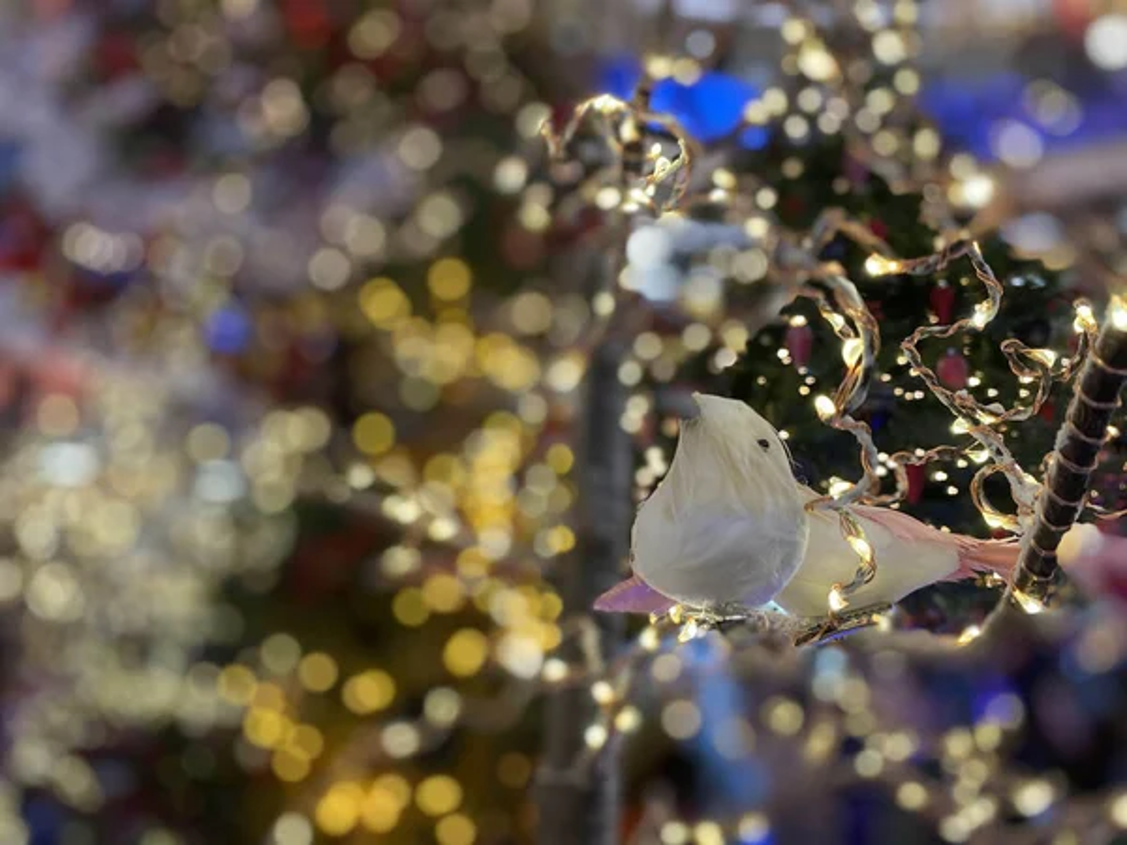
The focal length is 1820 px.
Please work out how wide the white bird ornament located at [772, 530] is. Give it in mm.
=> 62 mm
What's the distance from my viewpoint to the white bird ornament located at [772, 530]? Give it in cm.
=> 64.0 cm
